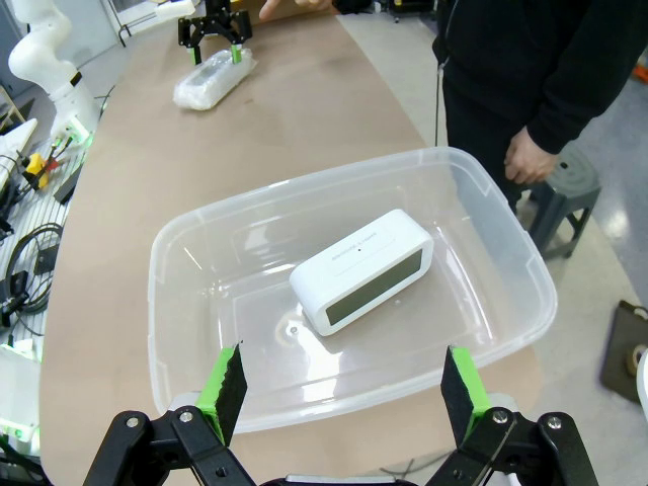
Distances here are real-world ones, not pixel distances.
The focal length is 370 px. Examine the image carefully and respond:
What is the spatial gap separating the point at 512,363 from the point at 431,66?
225.8 cm

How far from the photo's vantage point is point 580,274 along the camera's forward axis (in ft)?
4.13

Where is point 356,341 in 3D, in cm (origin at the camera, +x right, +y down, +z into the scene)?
(3.2, 8.9, 35.7)

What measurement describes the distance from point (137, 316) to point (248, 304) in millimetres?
147

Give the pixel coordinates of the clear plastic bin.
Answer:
[506,243]

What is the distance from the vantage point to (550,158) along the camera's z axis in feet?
1.70

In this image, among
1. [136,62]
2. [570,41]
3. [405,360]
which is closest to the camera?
[405,360]

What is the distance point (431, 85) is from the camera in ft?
6.45

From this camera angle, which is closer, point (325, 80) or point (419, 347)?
point (419, 347)

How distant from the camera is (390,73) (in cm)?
207.9

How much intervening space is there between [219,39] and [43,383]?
85.5 cm

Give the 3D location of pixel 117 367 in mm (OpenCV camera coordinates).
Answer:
(-243, 135, 371)

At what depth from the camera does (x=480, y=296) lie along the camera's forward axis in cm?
36.0

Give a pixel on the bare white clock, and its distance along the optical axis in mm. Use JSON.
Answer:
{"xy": [362, 269], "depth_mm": 319}

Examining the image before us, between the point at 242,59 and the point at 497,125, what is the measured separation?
1.612 ft

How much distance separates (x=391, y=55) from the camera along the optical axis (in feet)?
7.25

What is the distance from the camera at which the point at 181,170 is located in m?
0.54

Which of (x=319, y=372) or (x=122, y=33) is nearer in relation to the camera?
(x=319, y=372)

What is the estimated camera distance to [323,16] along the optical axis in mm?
803
